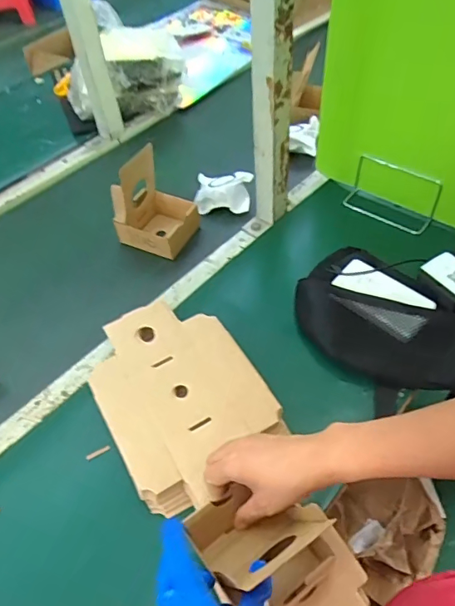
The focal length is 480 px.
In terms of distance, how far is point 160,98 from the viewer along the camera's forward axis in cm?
118.2

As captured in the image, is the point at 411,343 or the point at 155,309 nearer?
the point at 411,343

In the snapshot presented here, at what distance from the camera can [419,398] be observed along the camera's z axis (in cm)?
60.2

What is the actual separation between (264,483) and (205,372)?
0.693 feet

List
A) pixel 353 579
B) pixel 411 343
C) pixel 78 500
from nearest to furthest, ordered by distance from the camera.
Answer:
pixel 353 579 < pixel 78 500 < pixel 411 343

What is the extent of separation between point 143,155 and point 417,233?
47.7 centimetres

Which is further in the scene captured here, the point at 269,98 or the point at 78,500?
the point at 269,98

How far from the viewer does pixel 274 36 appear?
2.104ft

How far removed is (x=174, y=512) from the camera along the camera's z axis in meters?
0.54

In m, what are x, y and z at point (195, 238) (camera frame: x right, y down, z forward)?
(-0.059, -0.118, 0.896)

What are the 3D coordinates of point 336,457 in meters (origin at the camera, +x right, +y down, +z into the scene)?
(0.094, 0.134, 0.407)

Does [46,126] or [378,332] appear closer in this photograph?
[378,332]

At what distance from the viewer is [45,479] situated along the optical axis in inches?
22.89

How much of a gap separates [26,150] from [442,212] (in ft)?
3.04

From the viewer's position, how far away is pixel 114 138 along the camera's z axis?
3.688 ft

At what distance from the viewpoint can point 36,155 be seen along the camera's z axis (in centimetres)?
113.7

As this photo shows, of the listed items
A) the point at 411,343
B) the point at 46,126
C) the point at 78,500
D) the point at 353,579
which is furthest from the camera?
the point at 46,126

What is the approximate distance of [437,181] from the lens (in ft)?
2.50

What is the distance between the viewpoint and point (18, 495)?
57.1 cm

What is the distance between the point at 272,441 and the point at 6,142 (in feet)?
3.41

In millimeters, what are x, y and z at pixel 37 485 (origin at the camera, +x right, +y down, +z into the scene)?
(-231, 222, 576)

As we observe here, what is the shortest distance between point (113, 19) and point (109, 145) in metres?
0.42

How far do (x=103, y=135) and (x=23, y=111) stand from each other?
0.932 ft
